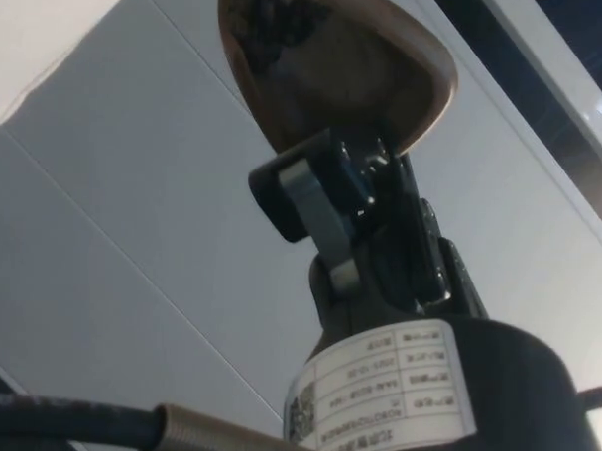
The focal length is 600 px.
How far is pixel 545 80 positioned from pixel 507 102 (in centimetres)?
86.1

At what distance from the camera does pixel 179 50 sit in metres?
1.17

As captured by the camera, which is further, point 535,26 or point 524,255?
point 535,26

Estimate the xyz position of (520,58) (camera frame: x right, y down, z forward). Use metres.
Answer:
(0.748, -0.569, 2.088)

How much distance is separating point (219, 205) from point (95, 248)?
0.28 m

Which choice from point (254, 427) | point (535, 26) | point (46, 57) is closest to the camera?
point (46, 57)

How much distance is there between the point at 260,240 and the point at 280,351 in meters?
0.24

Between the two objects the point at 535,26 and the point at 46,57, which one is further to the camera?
the point at 535,26

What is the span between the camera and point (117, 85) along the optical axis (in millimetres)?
1189

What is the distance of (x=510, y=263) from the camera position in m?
1.25

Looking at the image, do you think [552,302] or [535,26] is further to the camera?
[535,26]

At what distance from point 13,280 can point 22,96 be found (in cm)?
78.5

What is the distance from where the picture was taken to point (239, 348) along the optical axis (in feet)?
4.21

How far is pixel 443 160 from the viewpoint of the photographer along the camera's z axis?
1.23m

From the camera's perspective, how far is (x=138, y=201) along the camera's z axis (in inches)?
48.59

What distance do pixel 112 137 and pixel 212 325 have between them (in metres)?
0.44

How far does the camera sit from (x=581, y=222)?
1235 millimetres

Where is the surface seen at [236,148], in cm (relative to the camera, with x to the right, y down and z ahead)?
(-12.8, -15.3, 119.5)

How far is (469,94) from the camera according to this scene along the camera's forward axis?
1215 millimetres

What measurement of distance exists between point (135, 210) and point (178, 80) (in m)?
0.28

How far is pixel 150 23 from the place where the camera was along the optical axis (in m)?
1.16

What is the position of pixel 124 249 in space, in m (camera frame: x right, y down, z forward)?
(-0.368, 0.050, 1.257)

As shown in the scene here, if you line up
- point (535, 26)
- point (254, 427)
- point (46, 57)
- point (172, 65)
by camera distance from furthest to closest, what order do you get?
point (535, 26) → point (254, 427) → point (172, 65) → point (46, 57)
